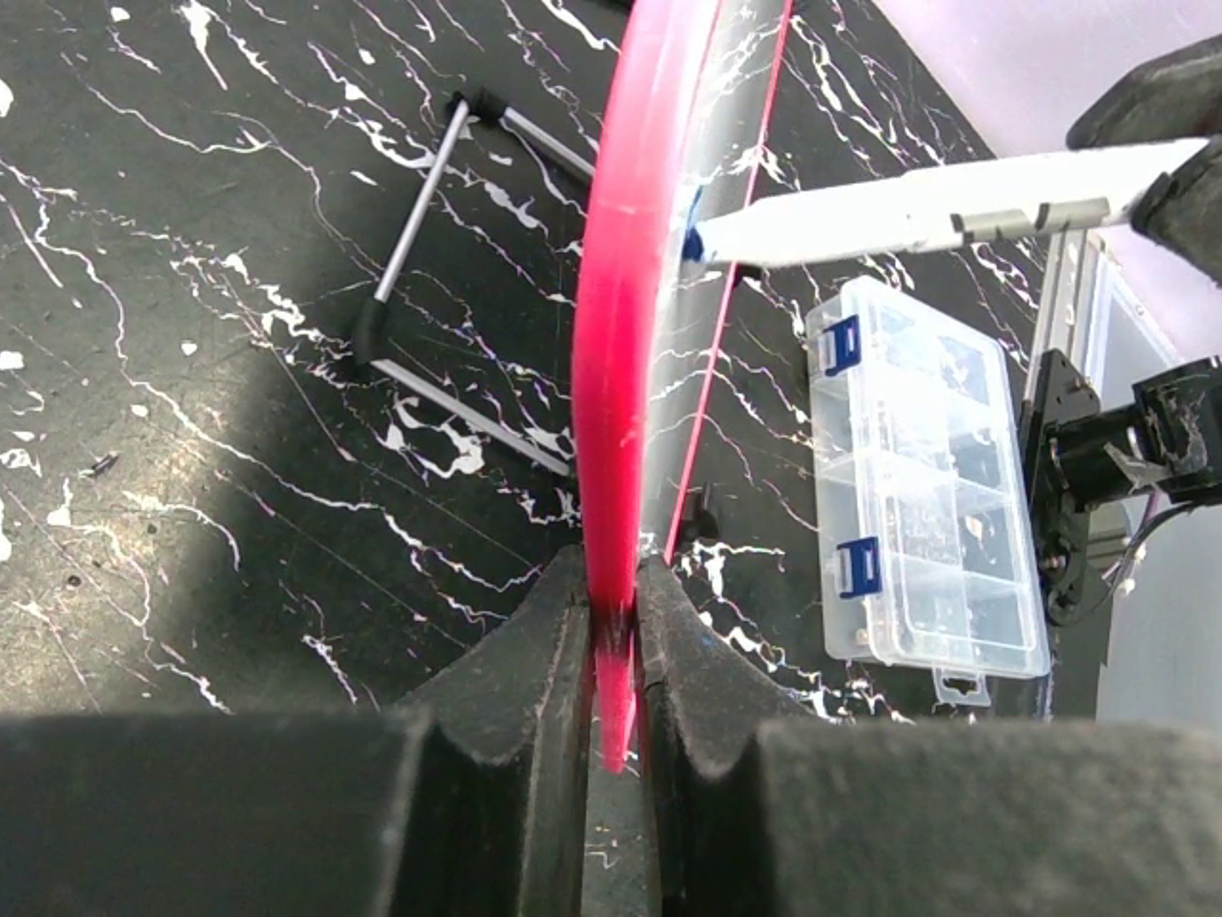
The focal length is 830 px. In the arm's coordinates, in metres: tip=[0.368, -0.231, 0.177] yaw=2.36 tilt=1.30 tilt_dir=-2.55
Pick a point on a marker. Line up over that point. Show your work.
Marker: pixel (940, 209)
Going straight down, the gripper lands at: (335, 659)
Error right in the image ≈ -0.008 m (measured parallel to the ground, though from here the point appears right of the landing spot)
Error up in the image ≈ 0.025 m
Image right, in the arm's axes = (cos(yaw), sin(yaw)) = (cos(2.36), sin(2.36)) = (-0.710, 0.704)
Image up, in the arm's axes = (-sin(yaw), cos(yaw)) = (-0.704, -0.710)
Move = error right * image right + error up * image up = -0.008 * (-0.710, 0.704) + 0.025 * (-0.704, -0.710) = (-0.012, -0.023) m
Target = tip + move = (0.368, -0.231) + (-0.012, -0.023) = (0.356, -0.254) m
Length of the move = sqrt((-0.012)^2 + (-0.023)^2) = 0.026 m
Already lined up (within 0.02 m)? 0.026 >= 0.02, so no
